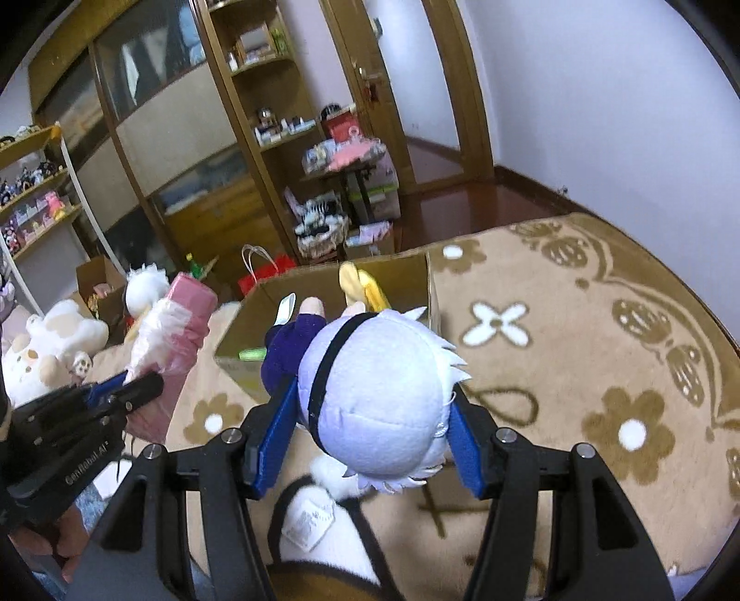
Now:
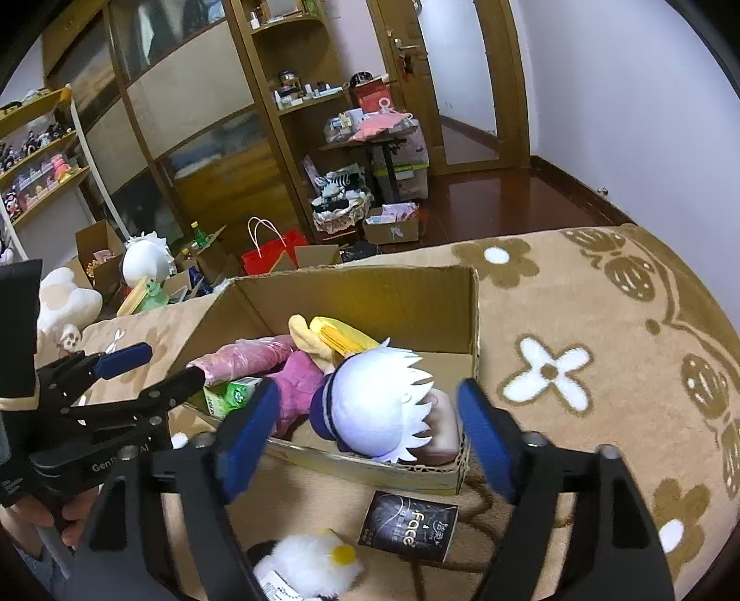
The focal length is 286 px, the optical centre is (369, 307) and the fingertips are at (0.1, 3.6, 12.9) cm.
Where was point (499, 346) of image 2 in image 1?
[457, 311]
